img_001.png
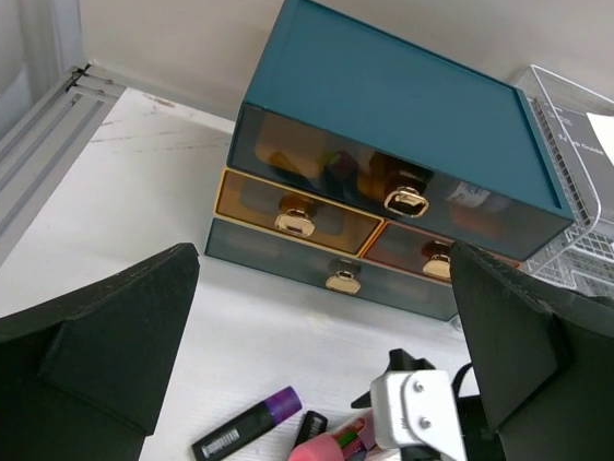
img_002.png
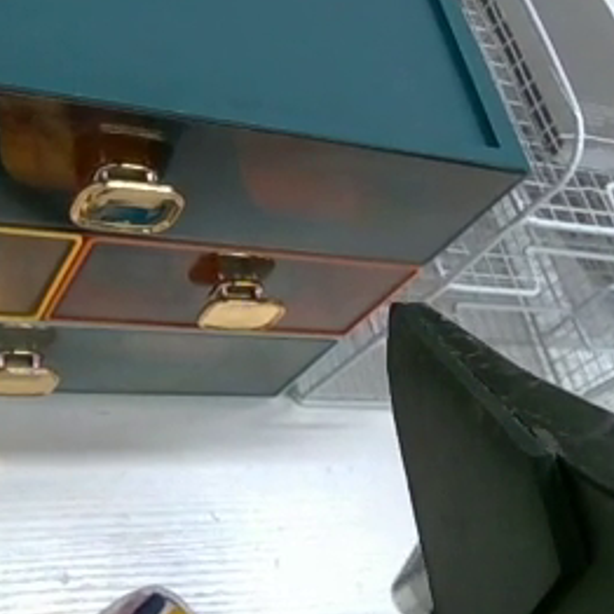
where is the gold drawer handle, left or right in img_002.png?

Left.

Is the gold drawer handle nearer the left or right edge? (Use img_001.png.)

Right.

